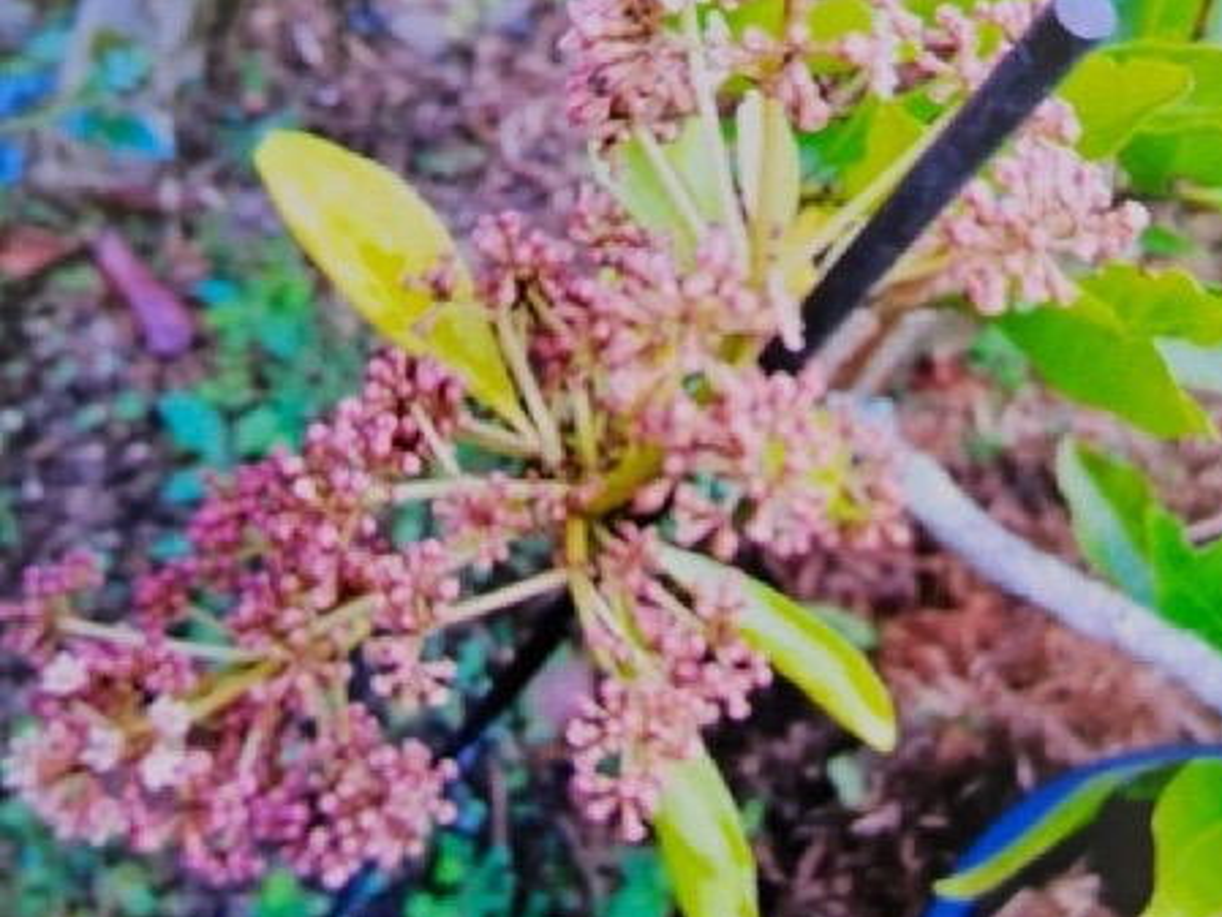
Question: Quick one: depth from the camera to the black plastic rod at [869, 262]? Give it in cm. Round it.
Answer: Somewhere near 68 centimeters.

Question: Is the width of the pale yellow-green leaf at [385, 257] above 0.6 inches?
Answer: Yes.

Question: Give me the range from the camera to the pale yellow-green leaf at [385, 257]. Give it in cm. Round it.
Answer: That's 74 centimeters.

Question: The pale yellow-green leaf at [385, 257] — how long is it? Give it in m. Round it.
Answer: Looks like 0.10 meters.

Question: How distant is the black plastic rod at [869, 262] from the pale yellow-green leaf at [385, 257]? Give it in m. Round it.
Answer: About 0.14 meters apart.

